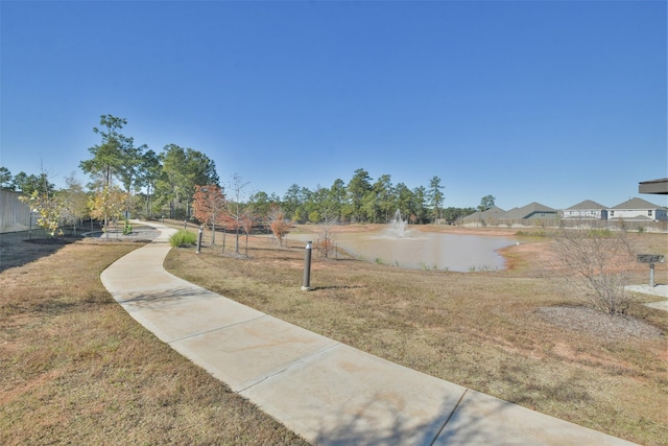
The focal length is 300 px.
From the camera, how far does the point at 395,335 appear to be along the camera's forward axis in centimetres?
402

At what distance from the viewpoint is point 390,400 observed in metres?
2.52

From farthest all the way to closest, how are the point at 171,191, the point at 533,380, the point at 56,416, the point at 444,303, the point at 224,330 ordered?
the point at 171,191, the point at 444,303, the point at 224,330, the point at 533,380, the point at 56,416

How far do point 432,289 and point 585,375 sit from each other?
12.8 ft

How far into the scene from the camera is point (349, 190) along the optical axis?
7525 cm

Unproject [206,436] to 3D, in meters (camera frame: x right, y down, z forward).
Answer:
(-0.87, 1.46, 2.03)

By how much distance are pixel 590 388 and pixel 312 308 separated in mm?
3644

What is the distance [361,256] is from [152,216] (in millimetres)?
40001

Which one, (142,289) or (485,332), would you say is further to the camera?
(142,289)

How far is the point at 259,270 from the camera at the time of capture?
8.82m

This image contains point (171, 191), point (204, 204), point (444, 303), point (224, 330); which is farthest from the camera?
point (171, 191)

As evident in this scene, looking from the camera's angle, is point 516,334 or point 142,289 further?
point 142,289

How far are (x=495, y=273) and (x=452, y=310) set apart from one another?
930 centimetres

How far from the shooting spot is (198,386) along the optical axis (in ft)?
8.54

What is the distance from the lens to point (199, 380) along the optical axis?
106 inches

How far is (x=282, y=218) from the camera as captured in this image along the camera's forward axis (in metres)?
22.6

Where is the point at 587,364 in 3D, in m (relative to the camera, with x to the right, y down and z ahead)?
(2.81, 1.56, 3.29)

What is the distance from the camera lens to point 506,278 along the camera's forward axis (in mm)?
9852

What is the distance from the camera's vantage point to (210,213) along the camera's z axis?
17094 mm

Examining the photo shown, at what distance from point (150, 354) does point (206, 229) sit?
31.0 metres

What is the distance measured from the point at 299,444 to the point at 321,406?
45 cm

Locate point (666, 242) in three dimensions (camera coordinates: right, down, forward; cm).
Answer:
(2466, 147, 2198)
